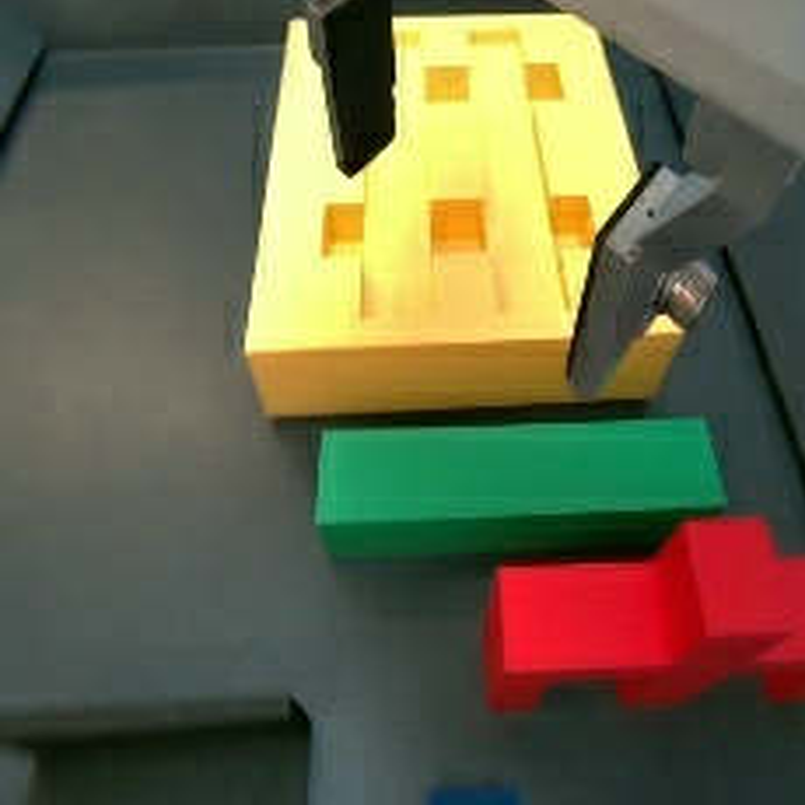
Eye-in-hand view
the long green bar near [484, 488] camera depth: 26 cm
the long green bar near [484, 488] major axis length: 20 cm
